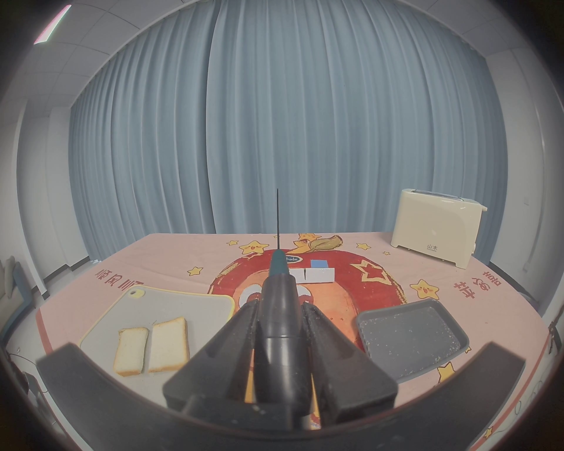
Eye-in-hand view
### Which one is deeper in the image, the cutting board at 194,303 or the point at 187,265?
point at 187,265

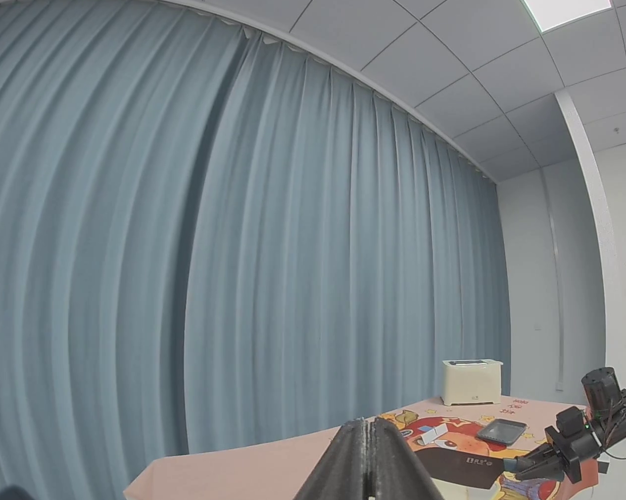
### Which one is deeper in the image, the point at 275,367 or the point at 457,257?
point at 457,257

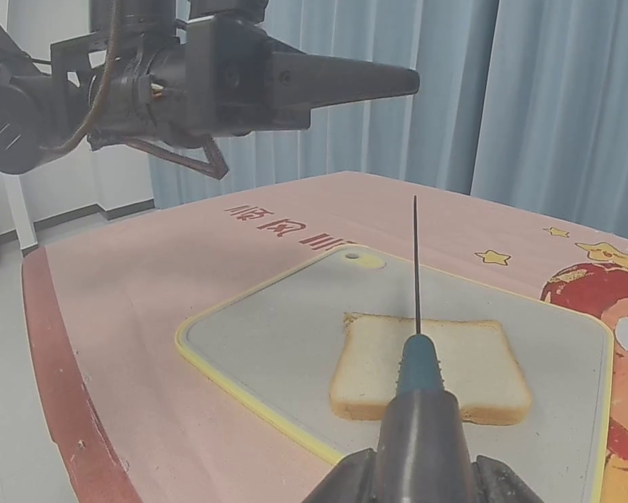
### Which one is deeper in the image, the white cutting board at 279,341 or the point at 555,54?
point at 555,54

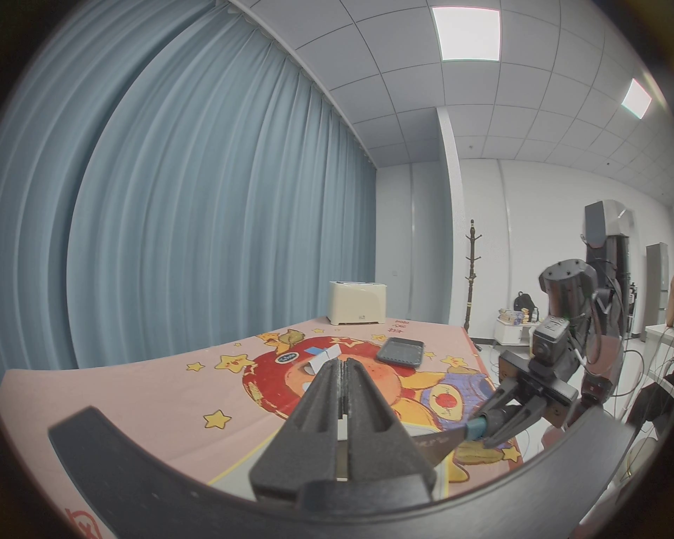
### Which one is deeper in the image, the dark square plate at 401,351 or the cream toaster at 356,301?
cream toaster

